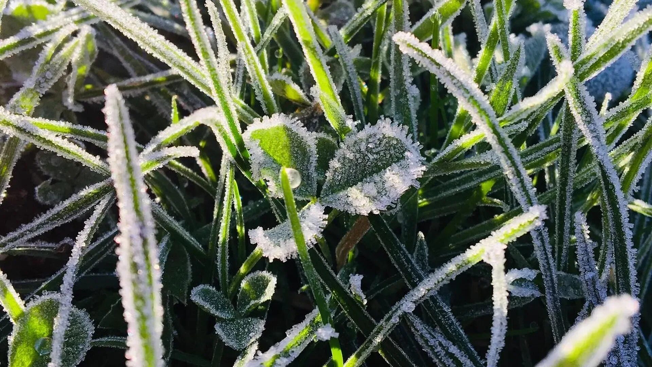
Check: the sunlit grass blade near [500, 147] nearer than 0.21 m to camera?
Yes

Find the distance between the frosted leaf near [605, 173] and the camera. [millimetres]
Looks like 115 mm.

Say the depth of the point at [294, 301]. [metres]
Looks like 0.140 m.

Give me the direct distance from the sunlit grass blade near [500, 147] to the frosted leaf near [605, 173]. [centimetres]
I get 2.2 cm.

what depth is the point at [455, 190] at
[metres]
About 0.138 m from the camera.

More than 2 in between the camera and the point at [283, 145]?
Yes

